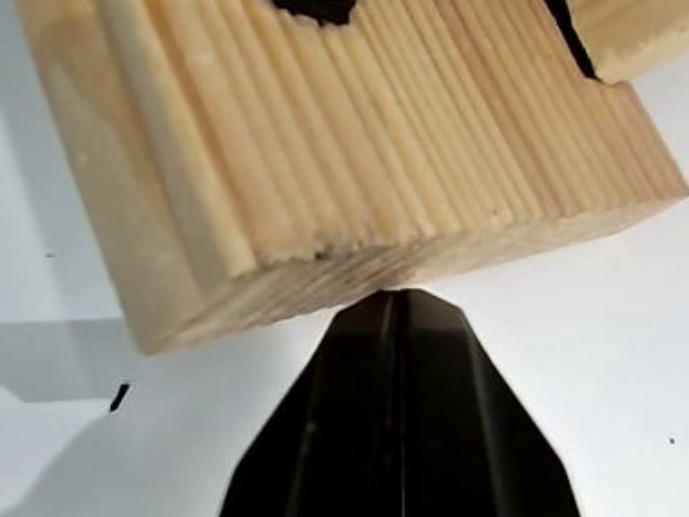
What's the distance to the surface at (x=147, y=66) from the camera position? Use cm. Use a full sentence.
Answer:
Along the camera's viewing axis, the surface at (x=147, y=66) is 7.2 centimetres out.
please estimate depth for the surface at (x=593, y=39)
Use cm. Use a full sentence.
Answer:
The surface at (x=593, y=39) lies at roughly 12.6 centimetres from the camera.
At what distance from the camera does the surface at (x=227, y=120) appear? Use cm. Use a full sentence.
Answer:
Relative to the camera, the surface at (x=227, y=120) sits at a depth of 7.1 centimetres.
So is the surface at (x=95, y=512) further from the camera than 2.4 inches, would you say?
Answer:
Yes
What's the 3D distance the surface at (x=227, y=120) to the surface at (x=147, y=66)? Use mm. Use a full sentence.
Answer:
The Euclidean distance from the surface at (x=227, y=120) to the surface at (x=147, y=66) measures 11 millimetres.
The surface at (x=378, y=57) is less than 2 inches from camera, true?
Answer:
No
